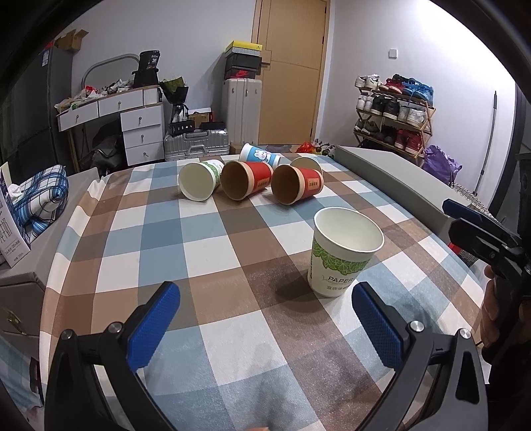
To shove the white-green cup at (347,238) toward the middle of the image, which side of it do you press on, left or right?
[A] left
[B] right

B

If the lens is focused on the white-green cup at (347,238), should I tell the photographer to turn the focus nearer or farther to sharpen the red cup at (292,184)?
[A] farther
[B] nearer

A

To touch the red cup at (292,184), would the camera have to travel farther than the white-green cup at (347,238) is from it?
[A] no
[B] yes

B

